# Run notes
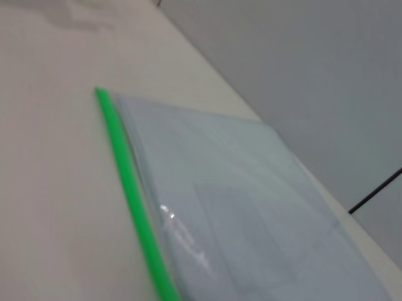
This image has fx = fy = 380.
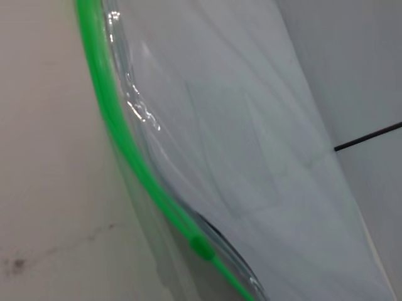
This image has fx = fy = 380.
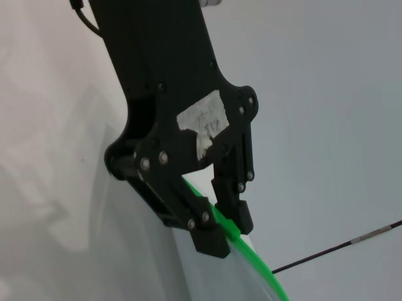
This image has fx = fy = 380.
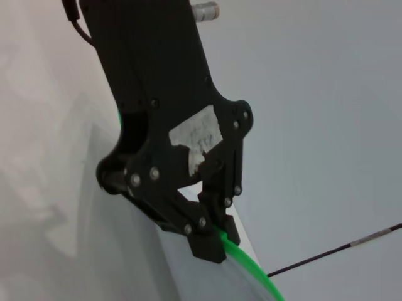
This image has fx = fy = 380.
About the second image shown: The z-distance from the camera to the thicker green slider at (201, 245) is 22 centimeters.
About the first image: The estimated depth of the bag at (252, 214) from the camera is 34 centimeters.
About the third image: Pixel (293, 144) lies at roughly 46 centimeters from the camera.
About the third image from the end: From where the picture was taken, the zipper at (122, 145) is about 21 centimeters away.
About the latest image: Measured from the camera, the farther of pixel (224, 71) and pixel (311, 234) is pixel (224, 71).
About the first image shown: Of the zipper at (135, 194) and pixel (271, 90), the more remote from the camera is pixel (271, 90).
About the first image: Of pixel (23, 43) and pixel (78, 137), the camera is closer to pixel (78, 137).
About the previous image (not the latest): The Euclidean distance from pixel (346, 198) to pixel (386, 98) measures 11 centimeters.
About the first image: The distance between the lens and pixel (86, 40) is 39 centimeters.
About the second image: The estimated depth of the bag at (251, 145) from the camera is 28 centimeters.
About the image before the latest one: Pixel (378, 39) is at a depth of 40 centimeters.
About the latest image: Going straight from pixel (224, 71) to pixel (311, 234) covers 25 centimeters.
